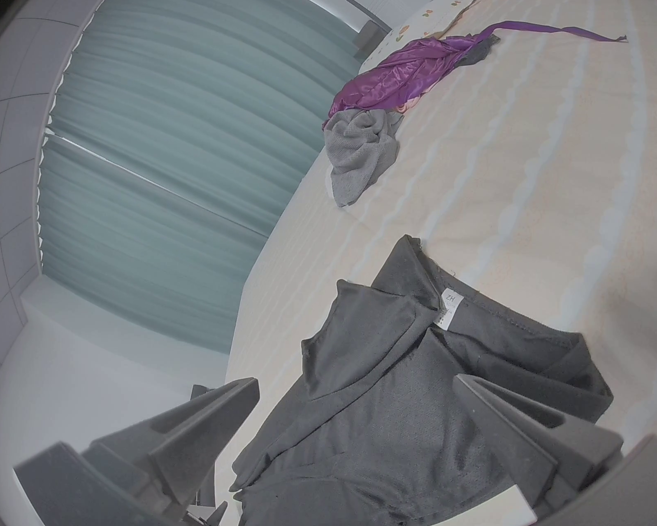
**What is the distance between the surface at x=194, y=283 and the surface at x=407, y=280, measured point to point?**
Approximately 2.02 metres

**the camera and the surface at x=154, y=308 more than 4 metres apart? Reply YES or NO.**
NO

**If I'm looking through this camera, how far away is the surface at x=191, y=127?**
Approximately 1.15 metres

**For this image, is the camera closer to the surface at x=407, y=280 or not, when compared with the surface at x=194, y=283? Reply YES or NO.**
YES

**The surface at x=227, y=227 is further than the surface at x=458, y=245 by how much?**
Approximately 1.39 metres

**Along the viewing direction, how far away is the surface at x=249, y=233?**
Approximately 1.62 metres

